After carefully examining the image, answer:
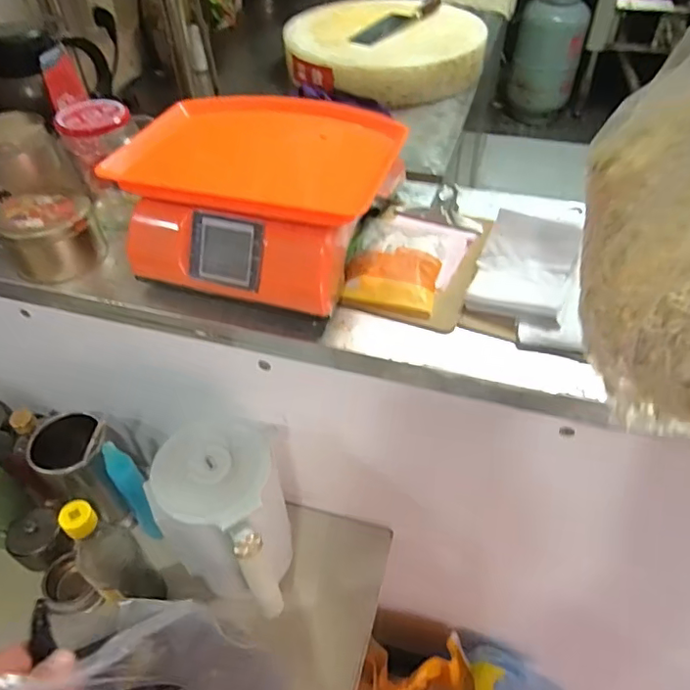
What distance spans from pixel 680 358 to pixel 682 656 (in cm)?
105.4

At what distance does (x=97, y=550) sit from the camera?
1.974 feet

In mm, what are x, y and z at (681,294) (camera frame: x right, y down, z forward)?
(183, -28, 301)

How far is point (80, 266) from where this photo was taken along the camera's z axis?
63.4cm

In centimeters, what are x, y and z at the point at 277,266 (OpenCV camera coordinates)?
(-6.6, -7.6, 53.9)

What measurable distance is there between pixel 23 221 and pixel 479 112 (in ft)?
5.237

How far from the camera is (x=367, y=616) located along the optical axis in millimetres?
701

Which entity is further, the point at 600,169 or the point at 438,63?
the point at 438,63

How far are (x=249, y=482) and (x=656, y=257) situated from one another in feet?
1.360

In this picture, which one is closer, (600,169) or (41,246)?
(600,169)

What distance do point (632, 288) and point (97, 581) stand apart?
61.4 cm

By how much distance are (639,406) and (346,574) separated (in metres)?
0.490

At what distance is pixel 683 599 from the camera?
104.2 centimetres

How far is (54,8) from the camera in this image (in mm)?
1051

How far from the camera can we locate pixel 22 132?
0.627 meters

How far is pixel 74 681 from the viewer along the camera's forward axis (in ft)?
1.227

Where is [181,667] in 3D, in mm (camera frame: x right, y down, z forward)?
(-127, 251, 424)

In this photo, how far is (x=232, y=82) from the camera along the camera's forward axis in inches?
67.31

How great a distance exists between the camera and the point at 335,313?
0.569m

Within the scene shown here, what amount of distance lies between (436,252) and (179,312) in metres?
0.293

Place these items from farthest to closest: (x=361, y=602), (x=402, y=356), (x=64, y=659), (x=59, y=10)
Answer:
(x=59, y=10)
(x=361, y=602)
(x=402, y=356)
(x=64, y=659)

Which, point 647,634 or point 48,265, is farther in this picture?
point 647,634

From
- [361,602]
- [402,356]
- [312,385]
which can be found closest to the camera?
[402,356]
